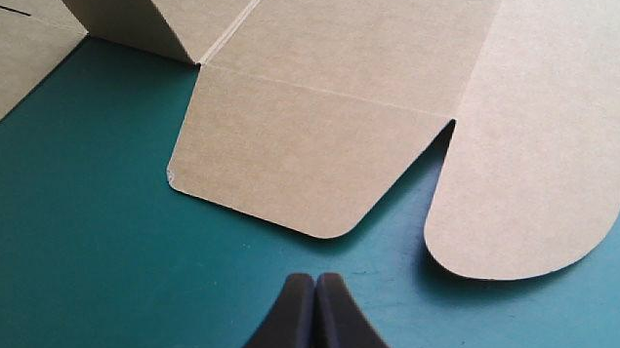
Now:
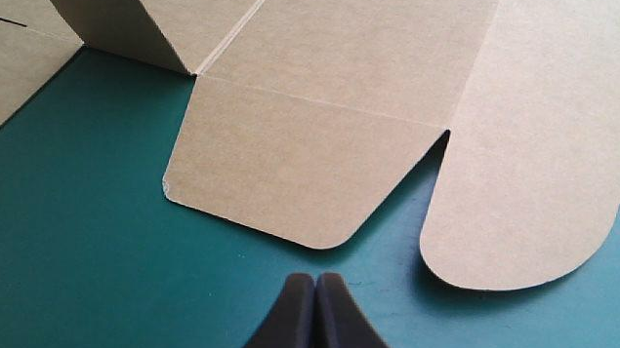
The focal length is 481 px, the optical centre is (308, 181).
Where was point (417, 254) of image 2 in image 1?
[422, 244]
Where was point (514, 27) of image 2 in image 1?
[520, 17]
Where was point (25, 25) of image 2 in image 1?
[29, 14]
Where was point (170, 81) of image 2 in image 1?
[174, 71]
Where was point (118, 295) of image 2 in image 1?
[124, 283]
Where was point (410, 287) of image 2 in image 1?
[415, 276]
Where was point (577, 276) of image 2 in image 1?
[582, 266]
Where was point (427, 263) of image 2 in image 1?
[431, 253]
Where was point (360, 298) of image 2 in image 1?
[365, 287]
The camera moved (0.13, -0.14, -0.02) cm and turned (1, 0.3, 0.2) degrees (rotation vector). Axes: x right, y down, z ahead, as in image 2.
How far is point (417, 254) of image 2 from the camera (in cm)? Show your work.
Match in image 1: (422, 244)
Lens distortion: small
Without the rotation = (422, 244) rotated by (-1, -0.3, -0.2) degrees = (420, 252)
Shift in x = 420 − 417 = 3 px, too small to triangulate
Depth ≈ 25.8 cm
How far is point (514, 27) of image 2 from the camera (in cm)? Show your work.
Match in image 1: (520, 17)
Lens distortion: small
Without the rotation = (520, 17) rotated by (-1, -0.3, -0.2) degrees = (515, 26)
Shift in x = 515 − 514 = 1 px, too small to triangulate
Depth ≈ 35.7 cm
